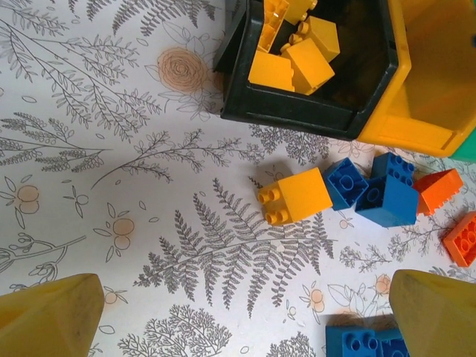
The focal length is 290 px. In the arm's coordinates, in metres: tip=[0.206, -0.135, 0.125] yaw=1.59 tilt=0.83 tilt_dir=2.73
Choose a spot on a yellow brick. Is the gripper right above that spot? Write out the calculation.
Yellow brick: pixel (296, 195)
Spot straight below the gripper: (176, 274)
Error right in the image: about 0.076 m
Error up in the image: about 0.052 m
Image right, in the arm's axes = (cos(yaw), sin(yaw)) = (cos(1.59), sin(1.59)) = (-0.019, 1.000)
Image up, in the arm's axes = (-sin(yaw), cos(yaw)) = (-1.000, -0.019)
Move = error right * image right + error up * image up = 0.076 * (-0.019, 1.000) + 0.052 * (-1.000, -0.019) = (-0.053, 0.075) m
Goal = tip + move = (0.206, -0.135) + (-0.053, 0.075) = (0.153, -0.060) m
Length of the move = sqrt((-0.053)^2 + 0.075^2) = 0.092 m
Lined up (within 0.02 m)? 0.092 >= 0.02, so no
